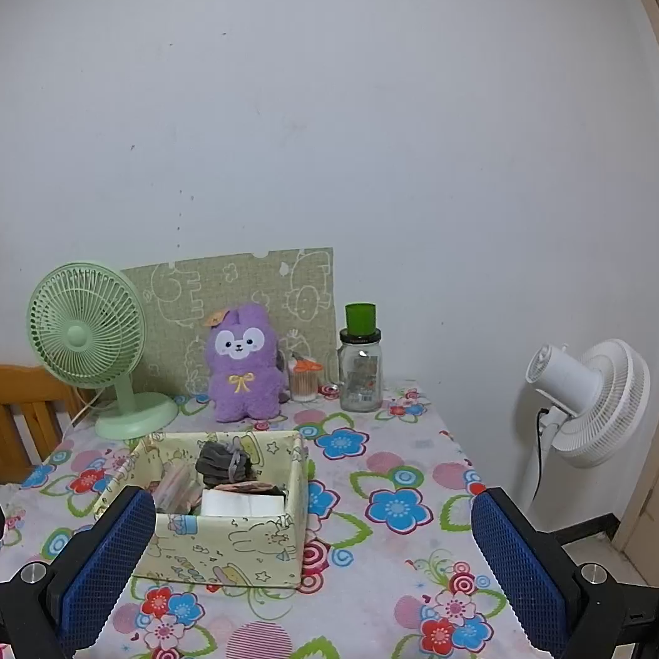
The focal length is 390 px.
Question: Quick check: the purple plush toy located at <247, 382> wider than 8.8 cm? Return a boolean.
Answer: True

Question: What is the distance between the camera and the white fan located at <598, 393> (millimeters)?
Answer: 622 mm

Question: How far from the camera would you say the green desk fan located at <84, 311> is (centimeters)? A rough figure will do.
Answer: 51 cm

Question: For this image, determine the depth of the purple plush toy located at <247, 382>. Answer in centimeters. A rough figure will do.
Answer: 66 cm

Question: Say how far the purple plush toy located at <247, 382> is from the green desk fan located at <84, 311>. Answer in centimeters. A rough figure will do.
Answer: 30 cm

